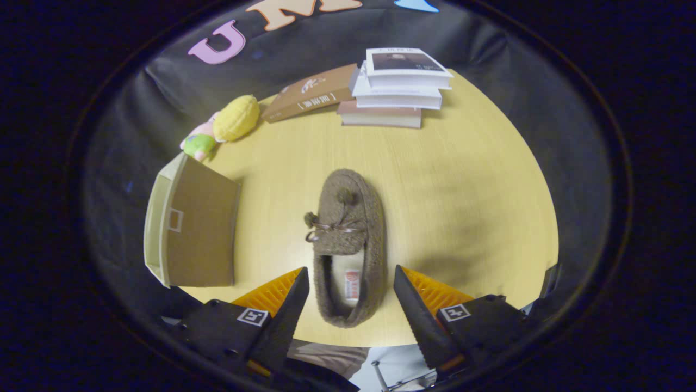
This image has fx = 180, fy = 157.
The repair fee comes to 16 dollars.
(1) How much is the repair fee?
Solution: 16 dollars
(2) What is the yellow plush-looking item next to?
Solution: It is next to a smaller green and pink item, near the brown box at the back.
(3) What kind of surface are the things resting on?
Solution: A light wood-look tabletop
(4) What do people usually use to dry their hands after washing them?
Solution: A towel
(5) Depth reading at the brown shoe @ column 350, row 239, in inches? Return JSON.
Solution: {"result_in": 7.3}
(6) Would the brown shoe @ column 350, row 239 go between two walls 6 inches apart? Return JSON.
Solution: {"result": true}
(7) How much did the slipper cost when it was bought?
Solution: The photo can't show what the slipper cost.
